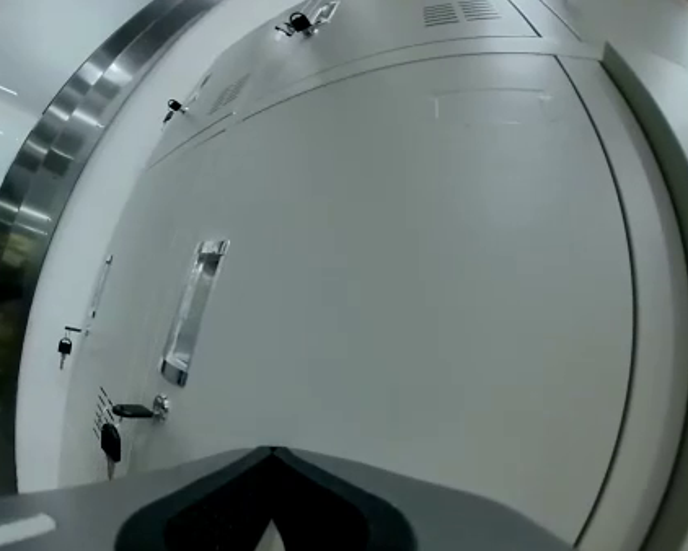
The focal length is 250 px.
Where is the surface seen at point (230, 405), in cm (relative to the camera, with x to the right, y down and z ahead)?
(-5.8, 6.8, 10.8)

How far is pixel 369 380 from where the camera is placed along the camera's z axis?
91 millimetres

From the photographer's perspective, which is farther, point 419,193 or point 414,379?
point 419,193

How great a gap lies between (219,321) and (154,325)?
0.09m

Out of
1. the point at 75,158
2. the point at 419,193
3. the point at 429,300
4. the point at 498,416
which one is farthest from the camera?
the point at 75,158

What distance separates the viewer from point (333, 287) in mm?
114

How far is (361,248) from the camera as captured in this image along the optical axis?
117mm

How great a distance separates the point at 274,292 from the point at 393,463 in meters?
0.10

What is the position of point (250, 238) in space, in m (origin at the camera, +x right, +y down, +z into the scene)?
(-0.059, -0.025, 0.152)

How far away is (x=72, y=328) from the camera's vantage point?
0.867 feet

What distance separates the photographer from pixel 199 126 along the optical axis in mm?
300

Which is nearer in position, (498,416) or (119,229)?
(498,416)

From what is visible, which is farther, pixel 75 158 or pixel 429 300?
pixel 75 158

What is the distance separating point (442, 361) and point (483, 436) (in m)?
0.03

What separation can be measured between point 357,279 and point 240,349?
72 mm

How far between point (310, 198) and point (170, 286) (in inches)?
5.45

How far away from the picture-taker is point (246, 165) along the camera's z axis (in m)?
0.19

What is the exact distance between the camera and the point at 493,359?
0.260ft

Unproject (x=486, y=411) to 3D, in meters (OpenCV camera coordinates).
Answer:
(0.050, 0.042, 0.073)

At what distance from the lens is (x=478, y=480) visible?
6.7cm

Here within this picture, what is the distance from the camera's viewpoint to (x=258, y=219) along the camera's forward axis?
15.6 cm

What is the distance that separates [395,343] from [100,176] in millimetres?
574

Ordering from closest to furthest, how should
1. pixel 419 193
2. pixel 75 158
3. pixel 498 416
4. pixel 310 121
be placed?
pixel 498 416 → pixel 419 193 → pixel 310 121 → pixel 75 158
